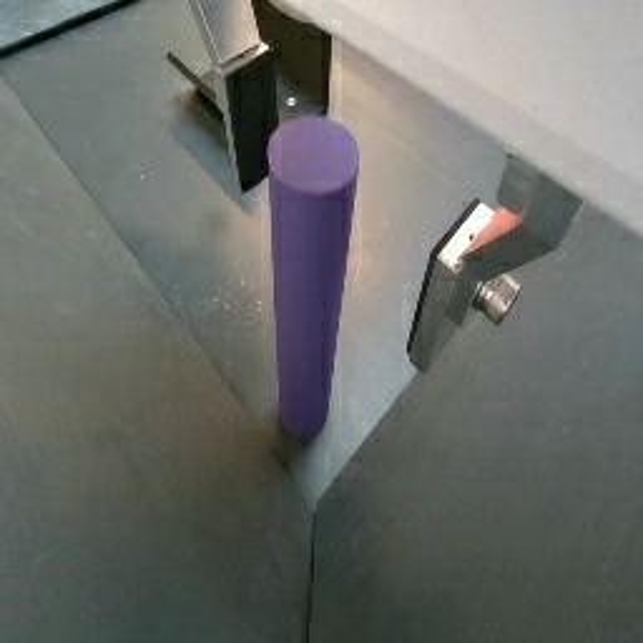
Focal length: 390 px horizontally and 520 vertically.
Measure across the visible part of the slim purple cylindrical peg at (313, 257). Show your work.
Real size ≈ 14.7 cm
Opposite edges: (313, 116), (313, 435)
Apparent size = 435 − 116 = 319 px
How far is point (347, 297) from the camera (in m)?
0.30
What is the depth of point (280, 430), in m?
0.25
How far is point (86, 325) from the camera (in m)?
0.21
